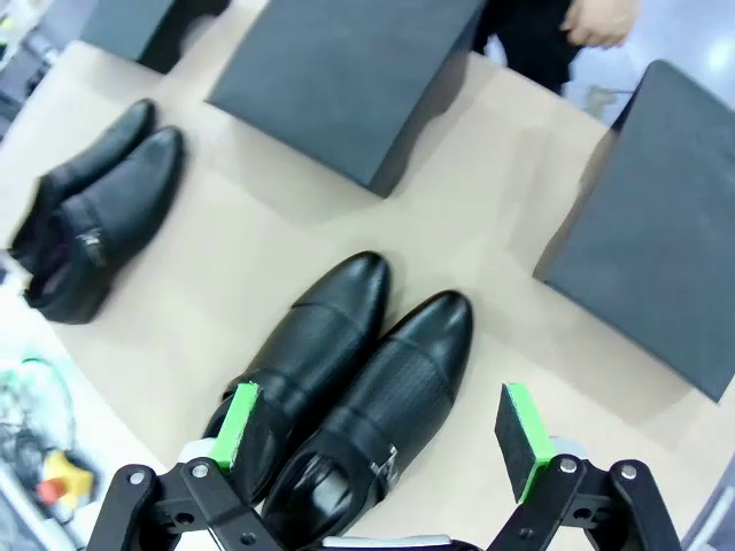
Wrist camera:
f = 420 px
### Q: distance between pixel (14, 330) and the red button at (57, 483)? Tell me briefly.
The distance is about 12.7 inches.

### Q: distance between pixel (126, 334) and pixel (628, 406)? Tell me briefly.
The distance is about 21.2 inches.

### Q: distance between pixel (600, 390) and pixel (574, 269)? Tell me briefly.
The distance is about 5.1 inches.

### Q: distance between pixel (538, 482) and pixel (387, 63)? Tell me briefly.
The distance is about 13.7 inches.

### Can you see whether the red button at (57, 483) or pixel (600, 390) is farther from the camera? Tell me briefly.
It's the red button at (57, 483).

